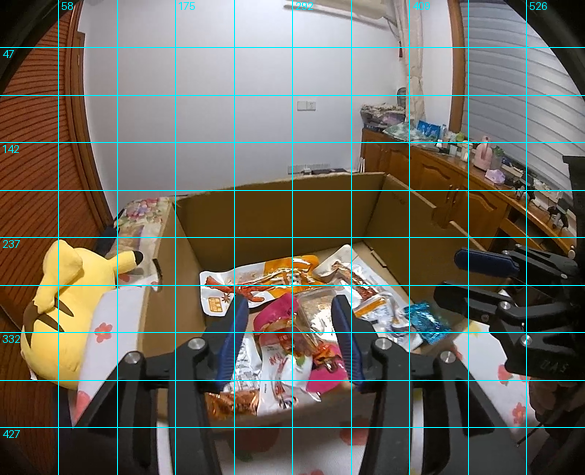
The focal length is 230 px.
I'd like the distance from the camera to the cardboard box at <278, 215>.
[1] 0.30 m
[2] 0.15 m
1
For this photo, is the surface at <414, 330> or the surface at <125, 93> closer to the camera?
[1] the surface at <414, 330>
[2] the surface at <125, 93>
1
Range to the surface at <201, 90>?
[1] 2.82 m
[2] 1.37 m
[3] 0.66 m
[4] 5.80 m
2
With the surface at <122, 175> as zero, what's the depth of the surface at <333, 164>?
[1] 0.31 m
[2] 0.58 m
2
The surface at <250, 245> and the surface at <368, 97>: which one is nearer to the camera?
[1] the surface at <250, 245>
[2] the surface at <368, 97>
1
